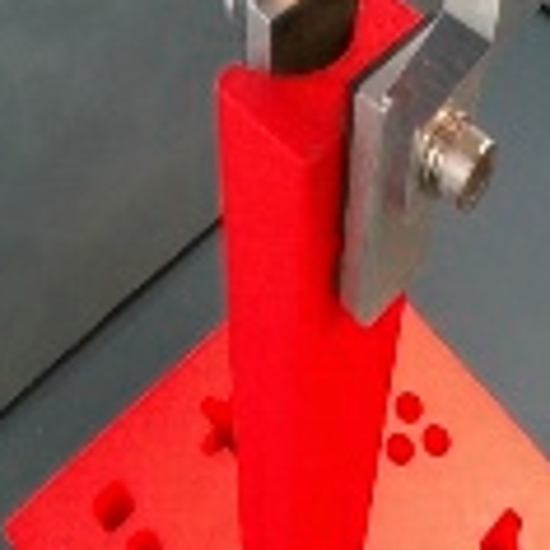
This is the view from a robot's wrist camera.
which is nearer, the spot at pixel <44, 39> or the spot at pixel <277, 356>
the spot at pixel <277, 356>
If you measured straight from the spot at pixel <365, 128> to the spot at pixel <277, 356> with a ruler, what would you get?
~5.1 centimeters
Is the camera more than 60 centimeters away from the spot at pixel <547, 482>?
no
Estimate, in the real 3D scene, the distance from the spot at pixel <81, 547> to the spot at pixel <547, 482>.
~23.6 centimeters
